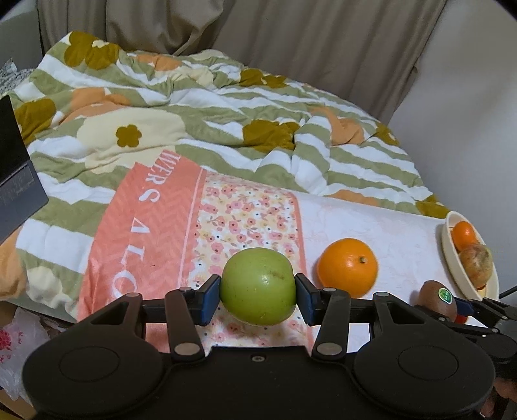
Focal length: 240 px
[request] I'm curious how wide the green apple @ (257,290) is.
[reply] 4.4 cm.
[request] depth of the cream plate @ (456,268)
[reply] 27.4 cm.
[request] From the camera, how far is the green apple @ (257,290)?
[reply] 12.9 cm.
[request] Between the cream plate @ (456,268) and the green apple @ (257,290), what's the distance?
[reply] 33.9 cm.
